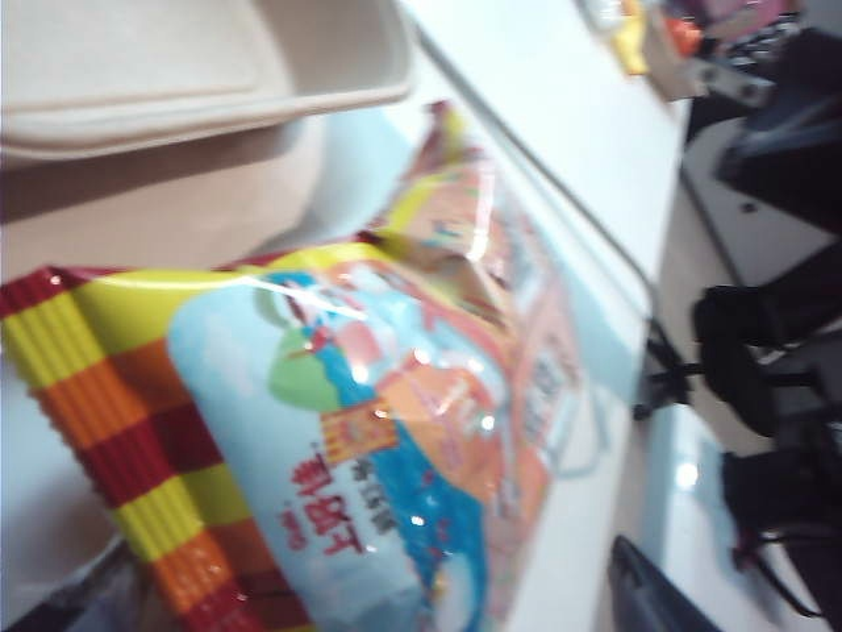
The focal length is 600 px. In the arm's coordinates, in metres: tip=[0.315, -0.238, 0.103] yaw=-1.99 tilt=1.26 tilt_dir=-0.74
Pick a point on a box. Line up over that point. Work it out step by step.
Box: pixel (196, 65)
Spot straight below the gripper: (327, 569)
Gap right in the image ≈ -0.041 m
Gap up in the image ≈ 0.156 m
Image right, in the arm's axes = (cos(yaw), sin(yaw)) = (cos(-1.99), sin(-1.99)) = (-0.407, -0.913)
Image up, in the arm's axes = (-sin(yaw), cos(yaw)) = (0.913, -0.407)
Move = gap right × image right + gap up × image up = -0.041 × (-0.407, -0.913) + 0.156 × (0.913, -0.407) = (0.159, -0.026) m
Goal = tip + move = (0.315, -0.238) + (0.159, -0.026) = (0.474, -0.264) m
Length of the move = √(0.159² + (-0.026)²) = 0.161 m
Lined up before the move (within 0.02 m)? 0.161 ≥ 0.02, so no
